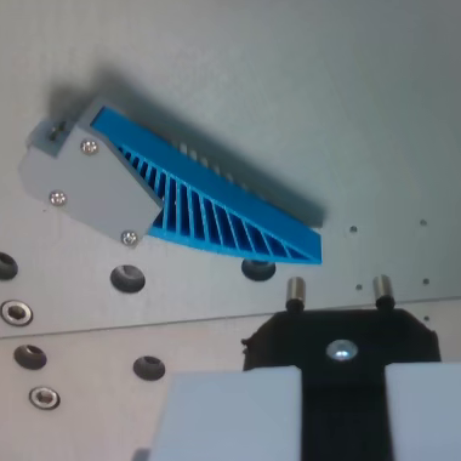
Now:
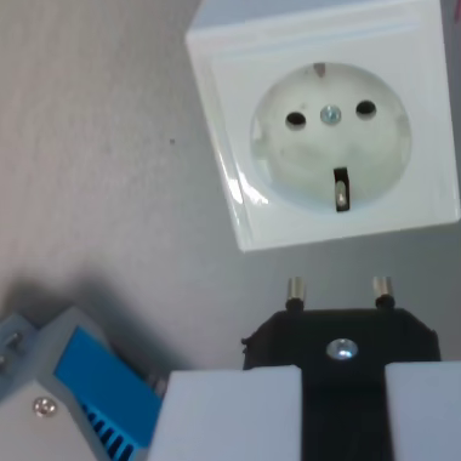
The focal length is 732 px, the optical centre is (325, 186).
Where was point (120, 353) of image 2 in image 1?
[145, 128]
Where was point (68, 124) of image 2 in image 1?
out of view
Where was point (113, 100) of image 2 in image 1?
out of view
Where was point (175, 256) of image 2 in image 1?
[158, 32]
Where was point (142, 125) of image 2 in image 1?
out of view
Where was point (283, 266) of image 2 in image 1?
[239, 18]
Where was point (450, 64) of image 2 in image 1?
out of view
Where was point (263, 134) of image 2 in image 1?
out of view
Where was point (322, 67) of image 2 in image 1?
out of view
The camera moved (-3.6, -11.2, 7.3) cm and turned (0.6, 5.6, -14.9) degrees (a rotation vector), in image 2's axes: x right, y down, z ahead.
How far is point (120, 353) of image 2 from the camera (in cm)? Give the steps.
Match in image 1: (145, 128)
Lens distortion: small
Without the rotation = (145, 128) rotated by (-0.6, -5.6, 14.9) degrees = (89, 79)
Parallax in y = 79 − 353 = -274 px
Pixels from centre = 79 − 186 = -107 px
Depth = (focal length × move down − pixels from centre × move ahead) ÷ parallax = (732 × (-11.2) − (-107) × 7.3) ÷ (-274) = (-8198.4 − (-781.1)) ÷ (-274) = -7417.3 ÷ (-274) = 27.1 cm
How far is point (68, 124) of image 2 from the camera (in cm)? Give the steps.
Match in image 1: out of view, so can't triangulate
Depth by eye ≈ 23.5 cm
